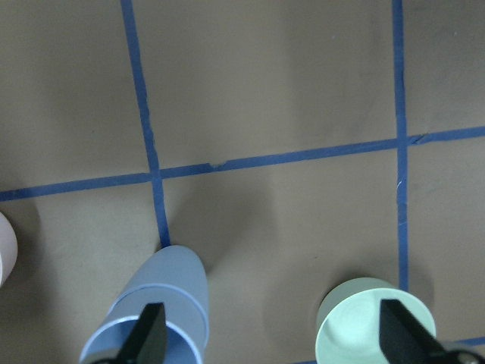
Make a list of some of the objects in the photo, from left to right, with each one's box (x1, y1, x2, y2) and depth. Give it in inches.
1. white cup: [0, 212, 17, 287]; 13.0 in
2. light blue plastic cup: [80, 246, 209, 364]; 11.3 in
3. white cup: [315, 278, 436, 364]; 15.2 in

